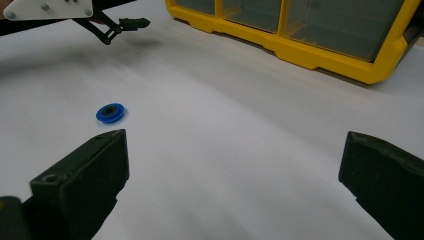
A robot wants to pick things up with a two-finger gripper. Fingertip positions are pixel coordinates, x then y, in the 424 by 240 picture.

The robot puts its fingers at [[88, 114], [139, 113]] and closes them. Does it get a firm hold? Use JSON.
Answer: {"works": true}

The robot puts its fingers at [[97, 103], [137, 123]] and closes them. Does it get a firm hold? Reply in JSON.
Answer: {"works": true}

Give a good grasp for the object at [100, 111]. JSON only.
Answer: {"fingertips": [[88, 126], [134, 106]]}

